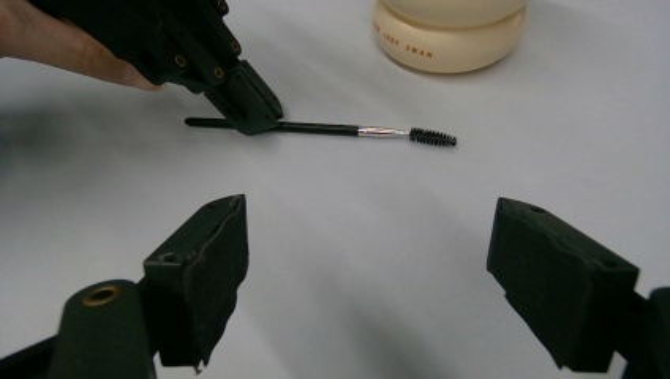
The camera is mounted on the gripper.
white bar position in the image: can't see any white bar
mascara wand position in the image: (x=316, y=127)
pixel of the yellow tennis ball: can't see any yellow tennis ball
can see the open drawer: N
